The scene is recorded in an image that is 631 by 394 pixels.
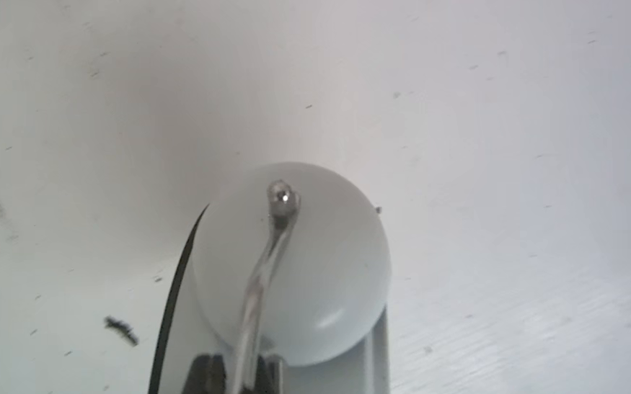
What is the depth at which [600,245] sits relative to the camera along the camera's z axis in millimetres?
309

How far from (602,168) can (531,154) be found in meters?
0.038

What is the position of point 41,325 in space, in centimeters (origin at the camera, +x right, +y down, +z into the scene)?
(-17.3, 7.5, 29.8)

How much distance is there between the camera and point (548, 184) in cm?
30.2

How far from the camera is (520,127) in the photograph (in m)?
0.296

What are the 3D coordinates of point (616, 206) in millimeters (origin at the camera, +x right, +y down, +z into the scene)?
(162, 0, 306)

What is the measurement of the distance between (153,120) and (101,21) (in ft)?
0.222

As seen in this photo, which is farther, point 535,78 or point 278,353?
point 535,78

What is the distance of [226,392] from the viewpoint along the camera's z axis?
3.81 inches

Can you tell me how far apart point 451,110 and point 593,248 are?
105 mm

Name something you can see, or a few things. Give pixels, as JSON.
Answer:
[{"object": "bright metal handle", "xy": [262, 276]}]

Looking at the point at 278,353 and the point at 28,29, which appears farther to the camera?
the point at 28,29

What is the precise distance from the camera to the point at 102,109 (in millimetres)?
280

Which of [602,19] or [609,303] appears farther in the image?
[609,303]

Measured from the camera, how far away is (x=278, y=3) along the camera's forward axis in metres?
0.276

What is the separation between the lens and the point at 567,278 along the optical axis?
1.019 ft

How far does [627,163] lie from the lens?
0.303 meters

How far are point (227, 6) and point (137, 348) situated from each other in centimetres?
20.4
